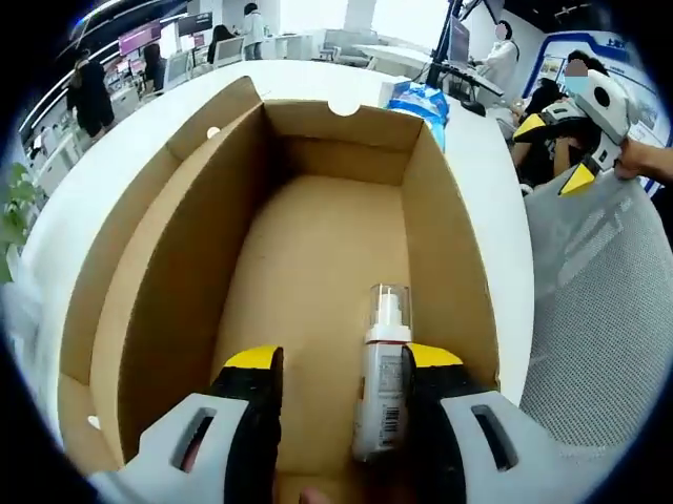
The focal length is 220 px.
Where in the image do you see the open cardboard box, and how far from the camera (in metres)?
(159, 315), 0.081 metres

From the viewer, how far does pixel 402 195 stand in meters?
0.23

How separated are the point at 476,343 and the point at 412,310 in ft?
0.28

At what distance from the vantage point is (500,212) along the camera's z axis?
0.843ft

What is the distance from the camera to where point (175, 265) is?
95 millimetres

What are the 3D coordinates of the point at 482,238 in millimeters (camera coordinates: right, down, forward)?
(161, -13, 225)

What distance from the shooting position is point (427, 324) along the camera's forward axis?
13.4 centimetres

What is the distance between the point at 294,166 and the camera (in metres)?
0.22

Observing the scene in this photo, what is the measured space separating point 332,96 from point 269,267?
0.42 m

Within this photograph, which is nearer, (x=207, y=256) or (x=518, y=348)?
(x=207, y=256)

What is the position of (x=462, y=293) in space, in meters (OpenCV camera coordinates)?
(0.060, 0.022, 0.102)

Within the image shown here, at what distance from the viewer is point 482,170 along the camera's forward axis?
310mm

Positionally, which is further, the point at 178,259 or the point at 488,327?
the point at 178,259

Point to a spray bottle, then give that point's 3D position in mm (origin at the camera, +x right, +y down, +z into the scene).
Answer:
[381,373], at (20, 69, 110)

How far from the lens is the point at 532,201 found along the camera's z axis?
0.28 m

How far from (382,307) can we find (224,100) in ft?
0.79

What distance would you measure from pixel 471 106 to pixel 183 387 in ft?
2.77

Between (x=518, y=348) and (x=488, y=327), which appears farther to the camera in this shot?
(x=518, y=348)

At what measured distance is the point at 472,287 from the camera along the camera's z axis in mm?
94
